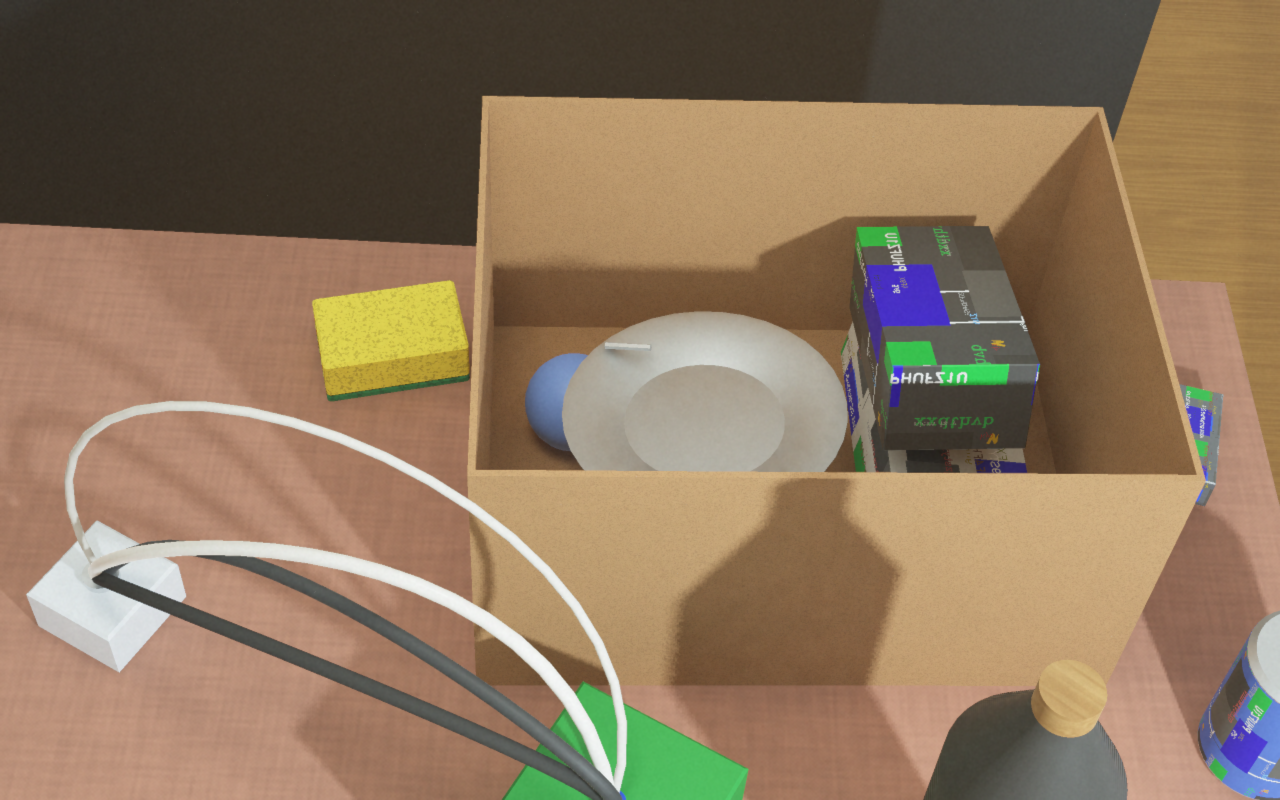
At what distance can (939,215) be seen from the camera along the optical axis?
4.085ft

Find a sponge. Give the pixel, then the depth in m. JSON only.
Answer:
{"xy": [391, 340], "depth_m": 1.262}

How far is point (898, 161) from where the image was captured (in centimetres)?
120.4

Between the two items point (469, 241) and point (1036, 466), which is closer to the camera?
point (1036, 466)

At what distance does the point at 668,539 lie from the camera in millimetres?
1019

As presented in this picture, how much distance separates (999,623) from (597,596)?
0.245 metres

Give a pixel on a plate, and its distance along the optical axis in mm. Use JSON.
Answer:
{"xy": [705, 399], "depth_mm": 1188}

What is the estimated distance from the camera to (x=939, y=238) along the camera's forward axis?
1214 mm

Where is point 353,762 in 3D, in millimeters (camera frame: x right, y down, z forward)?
(-173, 219, 1101)

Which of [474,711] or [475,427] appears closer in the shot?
[475,427]

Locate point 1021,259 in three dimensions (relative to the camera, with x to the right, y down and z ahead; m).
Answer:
(0.269, -0.099, 1.282)

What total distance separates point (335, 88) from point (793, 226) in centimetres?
63.9

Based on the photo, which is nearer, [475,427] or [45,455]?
[475,427]

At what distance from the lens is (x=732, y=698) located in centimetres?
114.1

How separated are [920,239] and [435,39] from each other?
2.082 feet

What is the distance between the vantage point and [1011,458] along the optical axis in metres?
1.184

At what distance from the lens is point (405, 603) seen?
117.3cm

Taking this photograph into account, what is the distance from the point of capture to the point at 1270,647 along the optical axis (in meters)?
1.054

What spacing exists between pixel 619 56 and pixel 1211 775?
0.869 metres
